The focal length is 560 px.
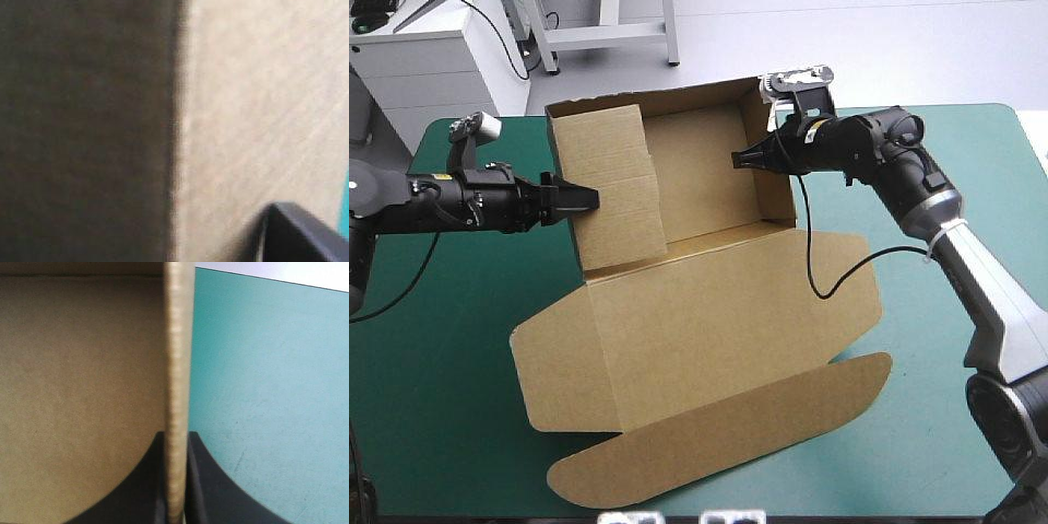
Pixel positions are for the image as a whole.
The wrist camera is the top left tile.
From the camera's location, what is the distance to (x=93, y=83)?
8.1 cm

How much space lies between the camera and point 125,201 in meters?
0.088

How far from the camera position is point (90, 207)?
9.3cm

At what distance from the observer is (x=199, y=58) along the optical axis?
77 mm

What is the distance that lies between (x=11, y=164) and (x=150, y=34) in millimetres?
40

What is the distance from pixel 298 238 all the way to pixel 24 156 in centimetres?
5.1

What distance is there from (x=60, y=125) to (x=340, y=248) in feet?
0.169

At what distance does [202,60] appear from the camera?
3.05 inches

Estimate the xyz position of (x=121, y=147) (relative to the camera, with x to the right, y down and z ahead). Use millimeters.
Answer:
(-8, 3, 84)

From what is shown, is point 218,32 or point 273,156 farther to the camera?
point 273,156

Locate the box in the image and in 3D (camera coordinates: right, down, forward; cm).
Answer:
[84,25], at (-1.2, -1.5, 7.7)

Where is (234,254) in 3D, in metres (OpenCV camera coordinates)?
(0.012, 0.025, 0.116)

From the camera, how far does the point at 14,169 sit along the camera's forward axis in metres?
0.098

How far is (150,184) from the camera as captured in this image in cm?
8.4

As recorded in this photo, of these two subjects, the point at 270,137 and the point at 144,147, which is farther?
the point at 270,137

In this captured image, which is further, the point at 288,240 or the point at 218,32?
the point at 288,240

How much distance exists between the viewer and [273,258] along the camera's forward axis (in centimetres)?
11.8
